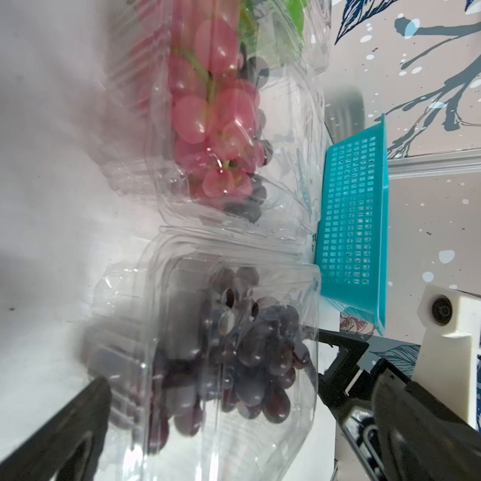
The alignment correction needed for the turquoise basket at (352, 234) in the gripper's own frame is 0.186 metres to the right and 0.113 metres down.
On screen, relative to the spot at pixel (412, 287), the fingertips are lower.
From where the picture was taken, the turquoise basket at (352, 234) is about 0.446 metres away.
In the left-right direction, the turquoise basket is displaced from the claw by 0.186 metres to the right.
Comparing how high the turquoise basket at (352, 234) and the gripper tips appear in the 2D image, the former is higher.
